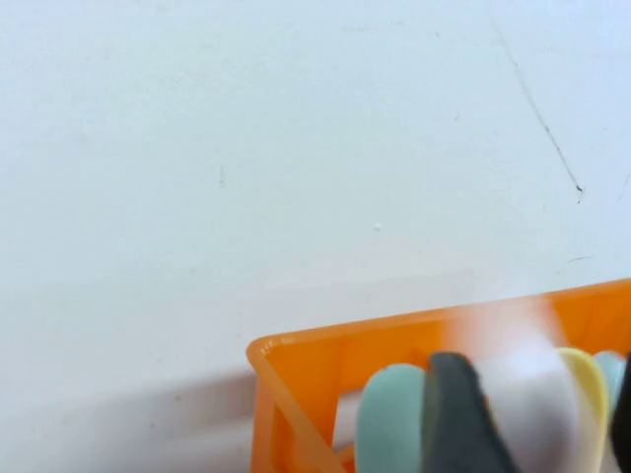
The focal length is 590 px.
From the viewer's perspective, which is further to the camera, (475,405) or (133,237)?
(133,237)

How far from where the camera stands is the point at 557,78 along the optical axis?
28.8 cm

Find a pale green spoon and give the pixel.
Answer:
(393,418)

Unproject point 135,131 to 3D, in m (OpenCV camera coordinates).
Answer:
(-0.065, -0.042, 0.221)

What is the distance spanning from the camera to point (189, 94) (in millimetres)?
224

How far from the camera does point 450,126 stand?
271mm

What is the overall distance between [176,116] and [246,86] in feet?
0.098

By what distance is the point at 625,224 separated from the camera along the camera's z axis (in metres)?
0.327

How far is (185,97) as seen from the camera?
0.224 meters

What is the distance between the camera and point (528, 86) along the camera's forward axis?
11.11 inches

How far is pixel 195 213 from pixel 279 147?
4.3 centimetres

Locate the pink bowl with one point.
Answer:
[517, 380]

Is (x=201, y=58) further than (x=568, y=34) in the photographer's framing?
No

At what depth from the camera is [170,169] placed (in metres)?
0.228

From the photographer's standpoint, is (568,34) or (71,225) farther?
(568,34)

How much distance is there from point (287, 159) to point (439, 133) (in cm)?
7.3

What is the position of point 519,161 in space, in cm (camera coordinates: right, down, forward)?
(10.0, -4.0, 28.9)

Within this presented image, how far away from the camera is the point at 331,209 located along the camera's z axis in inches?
10.16

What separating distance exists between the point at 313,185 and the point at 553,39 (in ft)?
0.453
